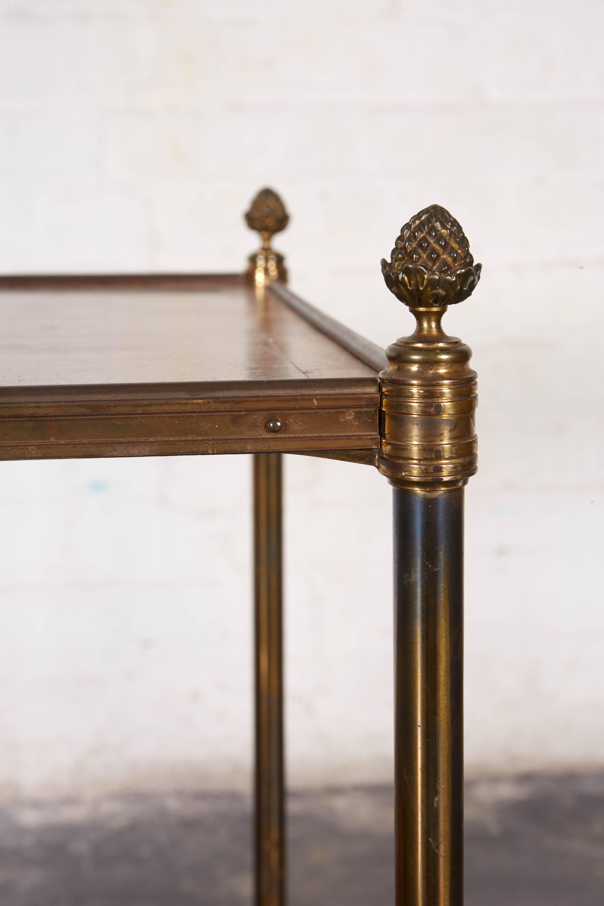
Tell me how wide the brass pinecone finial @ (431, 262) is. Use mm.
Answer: 34 mm
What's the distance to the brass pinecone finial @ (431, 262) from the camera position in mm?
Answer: 536 mm
